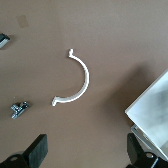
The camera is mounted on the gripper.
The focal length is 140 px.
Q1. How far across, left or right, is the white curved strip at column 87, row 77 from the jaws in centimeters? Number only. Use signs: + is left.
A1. 2.1

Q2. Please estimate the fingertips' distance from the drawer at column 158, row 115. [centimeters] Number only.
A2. 35.2

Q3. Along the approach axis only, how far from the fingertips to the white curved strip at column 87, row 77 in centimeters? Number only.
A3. 29.8

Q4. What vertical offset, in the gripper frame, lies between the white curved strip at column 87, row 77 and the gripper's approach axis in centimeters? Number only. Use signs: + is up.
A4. 6.3

